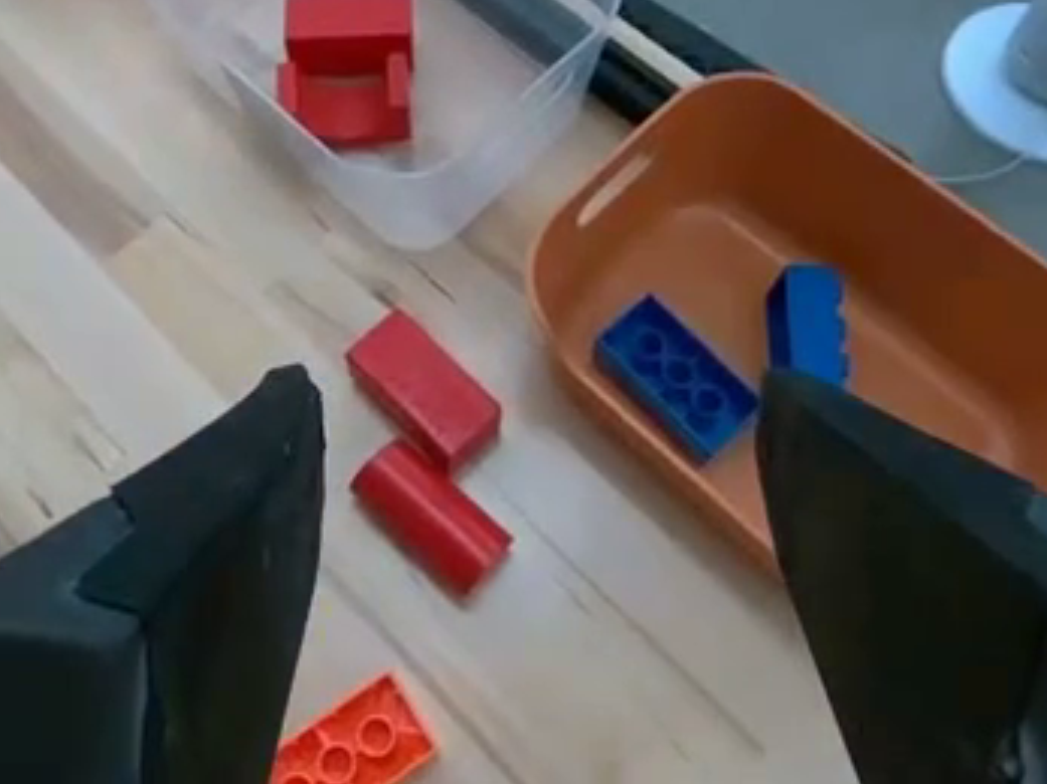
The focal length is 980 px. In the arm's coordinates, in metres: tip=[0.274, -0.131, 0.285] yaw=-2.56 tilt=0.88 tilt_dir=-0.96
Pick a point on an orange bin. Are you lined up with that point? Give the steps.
Orange bin: at (882, 354)
Where the gripper would land if it went straight down: (501, 694)
Offset right in the picture ≈ 0.164 m
Offset up in the picture ≈ 0.130 m
Picture right, in the arm's axes = (cos(yaw), sin(yaw)) = (cos(-2.56), sin(-2.56)) = (-0.836, -0.549)
Picture up, in the arm's axes = (-sin(yaw), cos(yaw)) = (0.549, -0.836)
Move = offset right · picture right + offset up · picture up = 0.164 · (-0.836, -0.549) + 0.130 · (0.549, -0.836) = (-0.066, -0.199) m
New position = tip + move = (0.274, -0.131) + (-0.066, -0.199) = (0.208, -0.330) m
Length of the move = √((-0.066)² + (-0.199)²) = 0.210 m
Lined up (within 0.02 m)? 0.210 ≥ 0.02, so no
